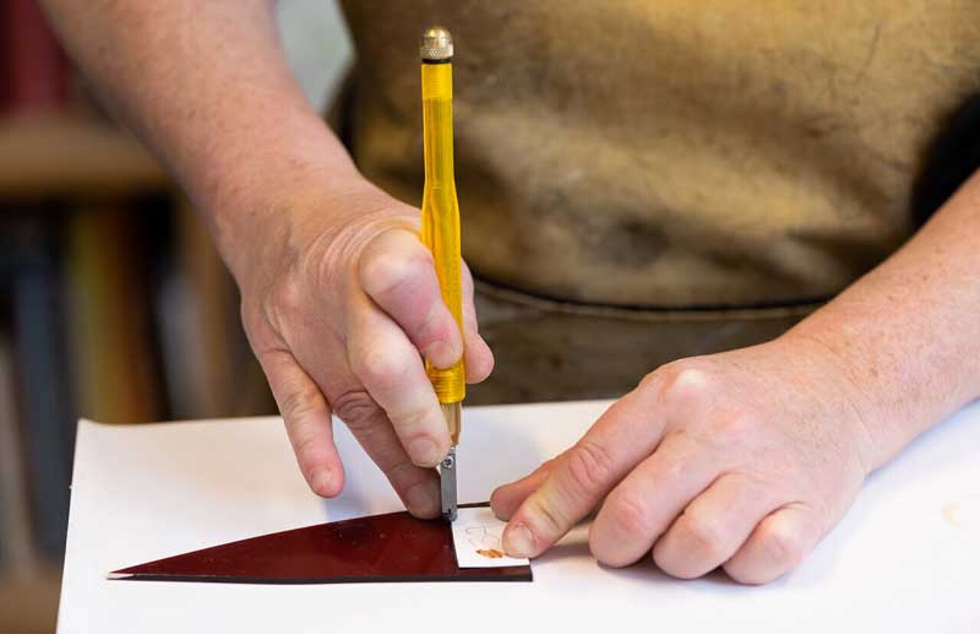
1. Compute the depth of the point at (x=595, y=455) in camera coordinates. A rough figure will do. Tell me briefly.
72 cm from the camera.
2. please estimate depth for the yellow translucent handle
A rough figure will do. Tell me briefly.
69 cm, roughly.
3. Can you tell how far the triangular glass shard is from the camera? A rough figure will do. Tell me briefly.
72 cm or so.
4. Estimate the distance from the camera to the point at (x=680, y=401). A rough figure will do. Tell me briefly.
I'd estimate 72 cm.
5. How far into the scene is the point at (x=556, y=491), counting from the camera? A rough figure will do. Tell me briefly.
Looks like 72 cm.
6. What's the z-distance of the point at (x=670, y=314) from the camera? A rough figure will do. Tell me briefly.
Looks like 94 cm.
